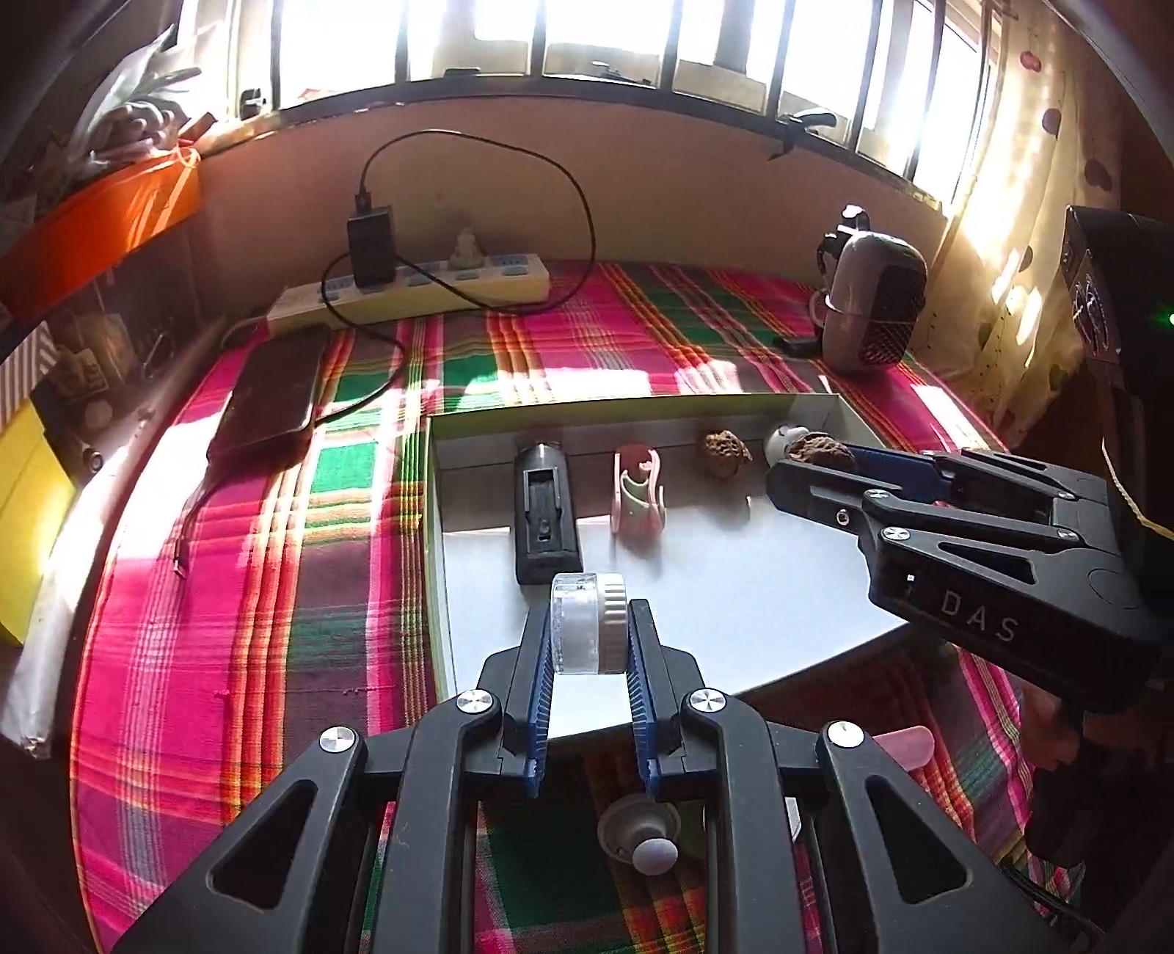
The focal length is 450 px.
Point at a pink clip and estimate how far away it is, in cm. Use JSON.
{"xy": [637, 494], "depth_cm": 20.9}
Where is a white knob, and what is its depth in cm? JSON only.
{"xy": [654, 856], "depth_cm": 9.4}
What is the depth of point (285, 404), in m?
0.233
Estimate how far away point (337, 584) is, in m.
0.174
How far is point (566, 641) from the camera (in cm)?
10.5
